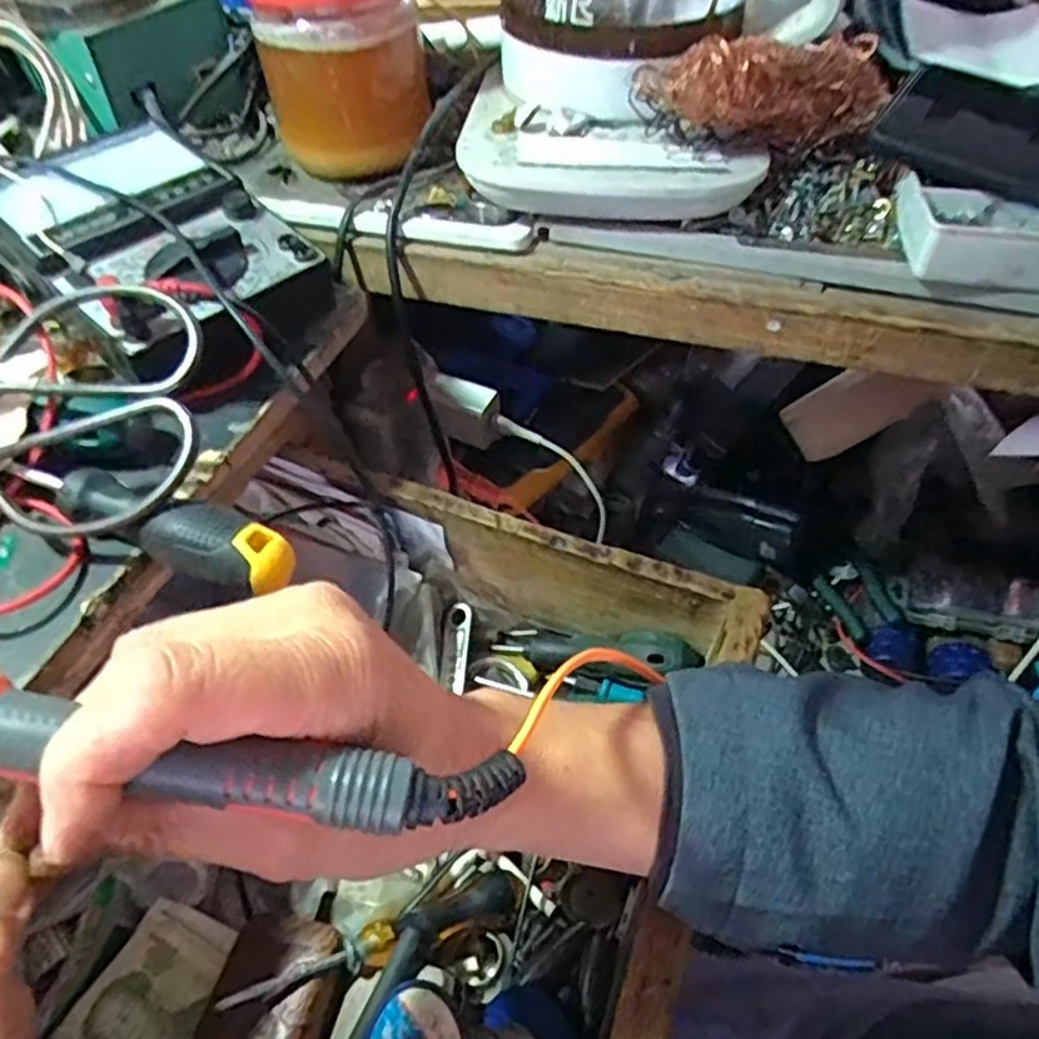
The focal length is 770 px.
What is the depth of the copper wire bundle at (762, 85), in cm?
39.3
